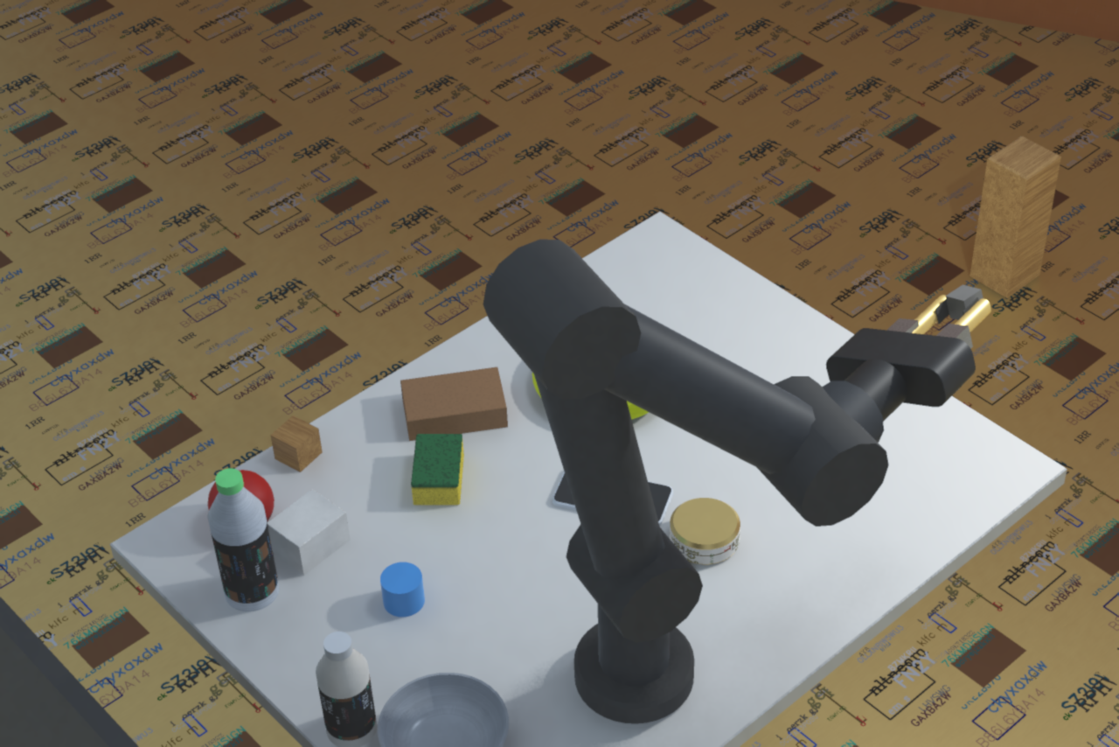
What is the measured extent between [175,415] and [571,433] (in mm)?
1990

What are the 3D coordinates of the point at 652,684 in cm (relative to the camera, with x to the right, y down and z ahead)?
(10.3, 34.5, 215.5)

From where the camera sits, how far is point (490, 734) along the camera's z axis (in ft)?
7.023

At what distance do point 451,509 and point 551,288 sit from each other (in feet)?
2.359

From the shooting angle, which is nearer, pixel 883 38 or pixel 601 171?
pixel 601 171

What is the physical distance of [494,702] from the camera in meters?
2.152

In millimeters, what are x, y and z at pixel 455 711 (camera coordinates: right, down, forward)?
(-117, 378, 2172)

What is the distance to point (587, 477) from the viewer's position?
190.1 centimetres

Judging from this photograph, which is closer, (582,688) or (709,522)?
(582,688)

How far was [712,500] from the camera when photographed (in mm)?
2357

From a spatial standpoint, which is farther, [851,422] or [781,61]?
[781,61]

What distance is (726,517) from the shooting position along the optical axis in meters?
2.337

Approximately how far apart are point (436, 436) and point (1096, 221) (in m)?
2.085

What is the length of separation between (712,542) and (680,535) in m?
0.040

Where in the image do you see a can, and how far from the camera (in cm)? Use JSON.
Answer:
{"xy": [705, 530], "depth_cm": 232.2}

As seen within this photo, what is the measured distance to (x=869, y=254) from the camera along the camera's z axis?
3.990 metres

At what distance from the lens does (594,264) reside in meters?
2.748

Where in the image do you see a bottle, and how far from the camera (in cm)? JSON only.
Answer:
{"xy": [345, 693], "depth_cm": 207.9}

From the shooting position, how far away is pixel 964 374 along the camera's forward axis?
1980 mm
